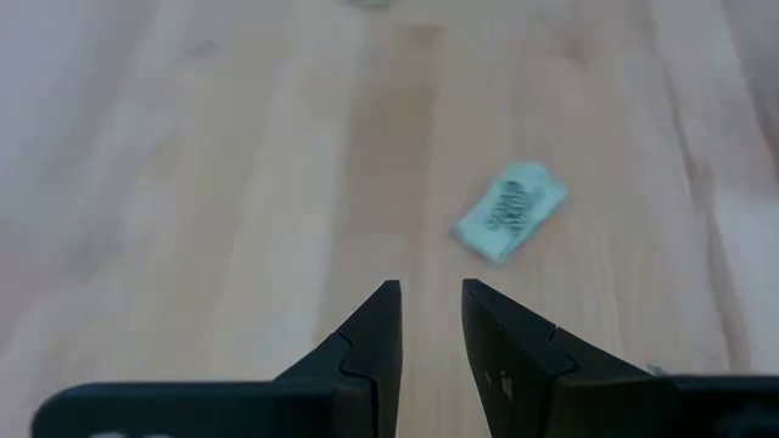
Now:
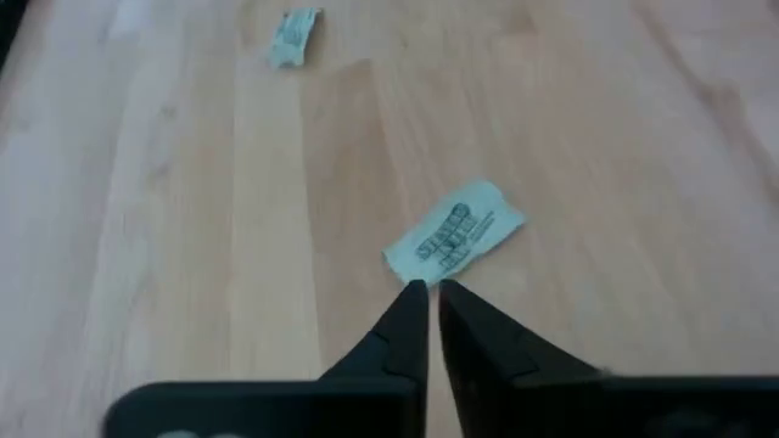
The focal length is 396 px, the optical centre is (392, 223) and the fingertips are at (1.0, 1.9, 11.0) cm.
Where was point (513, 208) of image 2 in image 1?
[557, 185]
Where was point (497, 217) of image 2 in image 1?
[547, 191]
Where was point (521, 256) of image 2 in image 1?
[564, 227]
